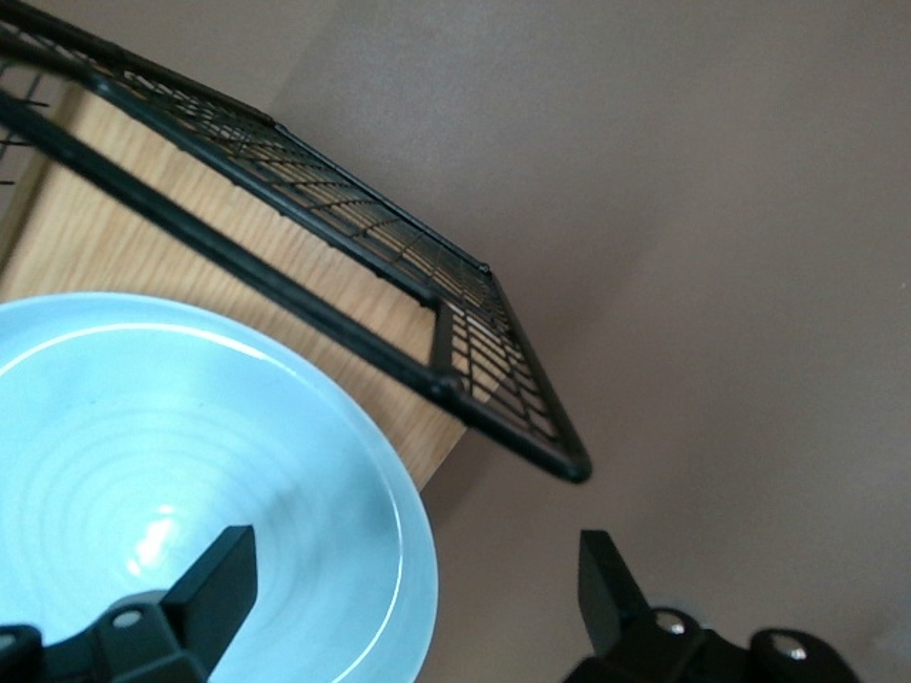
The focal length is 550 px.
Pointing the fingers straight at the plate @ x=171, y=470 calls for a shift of eight centimetres left and two centimetres up.
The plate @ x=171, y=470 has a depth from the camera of eighteen centimetres.
